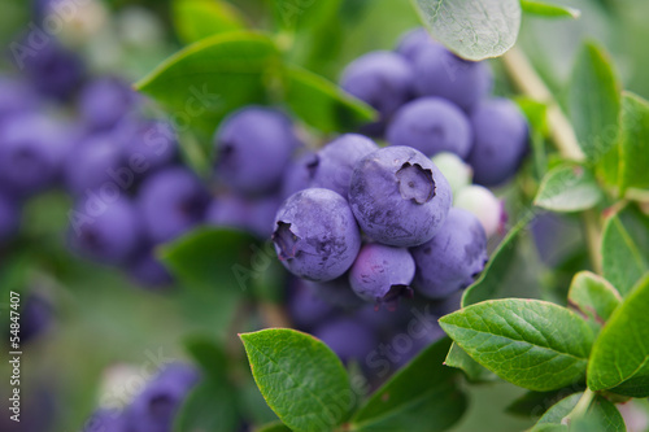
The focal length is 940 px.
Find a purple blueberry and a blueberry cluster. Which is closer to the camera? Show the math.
Purple blueberry: at (399, 196), depth ≈ 12.9 cm
Blueberry cluster: at (440, 105), depth ≈ 15.4 cm
Compare the depths: 12.9 < 15.4
Closer to the camera: purple blueberry
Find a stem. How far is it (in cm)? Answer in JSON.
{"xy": [557, 136], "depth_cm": 16.7}
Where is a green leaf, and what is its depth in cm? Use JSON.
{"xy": [523, 341], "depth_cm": 13.0}
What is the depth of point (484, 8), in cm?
13.4
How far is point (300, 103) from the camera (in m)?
0.169
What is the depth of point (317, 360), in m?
0.138
